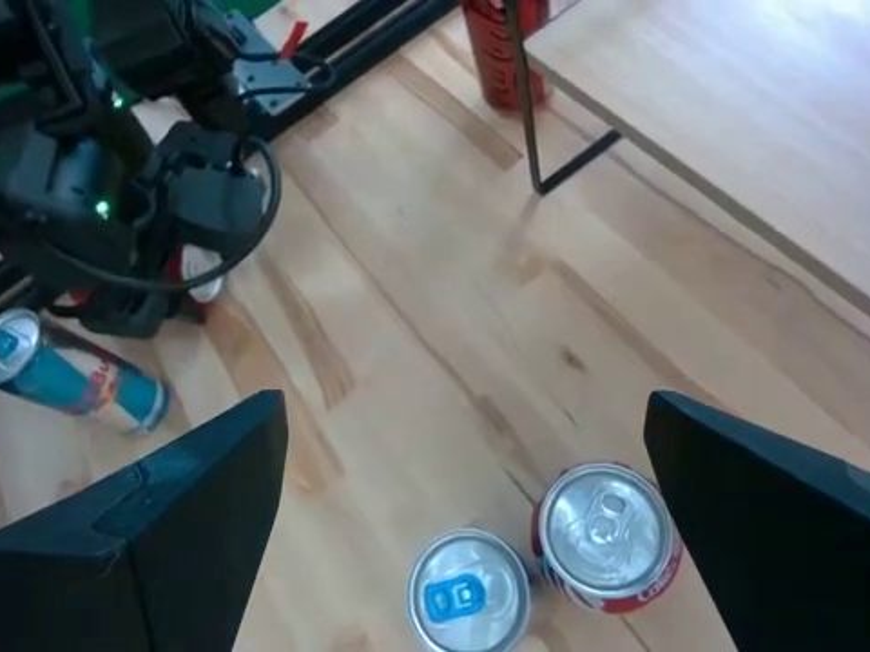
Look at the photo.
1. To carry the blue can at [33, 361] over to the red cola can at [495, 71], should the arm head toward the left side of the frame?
no
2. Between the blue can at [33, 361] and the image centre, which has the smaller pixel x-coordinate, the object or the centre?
the object
